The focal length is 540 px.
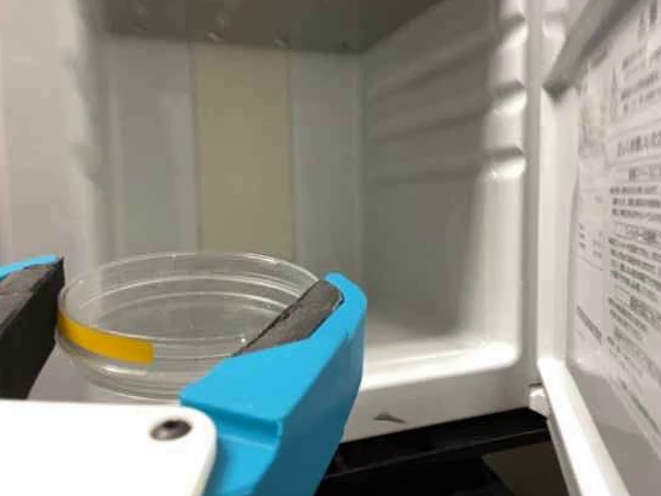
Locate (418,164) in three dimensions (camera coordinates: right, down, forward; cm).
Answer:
(7.2, -6.9, 44.2)

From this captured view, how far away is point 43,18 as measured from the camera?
0.747 feet

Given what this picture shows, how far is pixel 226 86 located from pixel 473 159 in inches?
9.46

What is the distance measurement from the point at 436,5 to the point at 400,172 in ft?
0.445

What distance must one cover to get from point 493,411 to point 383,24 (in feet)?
0.994

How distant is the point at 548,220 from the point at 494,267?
4.9 cm

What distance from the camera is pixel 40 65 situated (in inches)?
9.03

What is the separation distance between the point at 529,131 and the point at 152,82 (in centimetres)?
31.7

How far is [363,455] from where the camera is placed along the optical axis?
1.015 feet

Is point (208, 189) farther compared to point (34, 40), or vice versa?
point (208, 189)

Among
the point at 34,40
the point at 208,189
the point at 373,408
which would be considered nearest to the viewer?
the point at 34,40

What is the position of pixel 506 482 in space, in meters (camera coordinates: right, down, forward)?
(0.108, 0.143, 0.335)

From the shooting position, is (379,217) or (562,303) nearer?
(562,303)

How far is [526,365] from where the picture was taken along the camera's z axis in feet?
1.128

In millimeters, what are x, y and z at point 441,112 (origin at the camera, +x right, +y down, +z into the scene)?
(83, -102, 404)

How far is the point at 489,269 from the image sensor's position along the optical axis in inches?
14.36

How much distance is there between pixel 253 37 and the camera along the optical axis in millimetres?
460

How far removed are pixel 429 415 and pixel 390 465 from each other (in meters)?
0.038

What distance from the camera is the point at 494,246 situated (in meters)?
0.359

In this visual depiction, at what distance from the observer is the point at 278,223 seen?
0.516m

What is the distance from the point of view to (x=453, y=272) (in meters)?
0.404

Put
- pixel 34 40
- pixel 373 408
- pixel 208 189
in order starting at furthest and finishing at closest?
pixel 208 189, pixel 373 408, pixel 34 40
